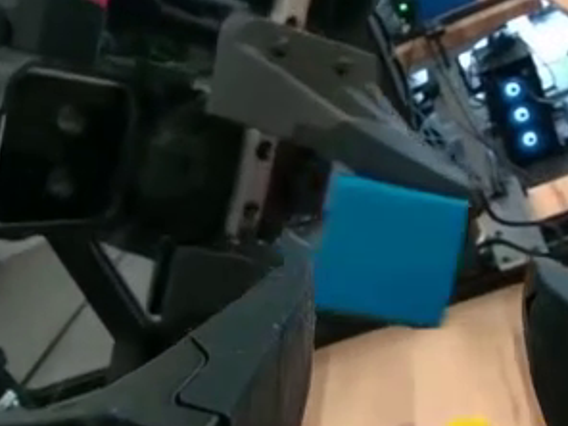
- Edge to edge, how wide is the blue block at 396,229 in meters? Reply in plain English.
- About 0.030m, judging by the image.
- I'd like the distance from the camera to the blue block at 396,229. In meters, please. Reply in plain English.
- The camera is 0.141m from the blue block at 396,229.
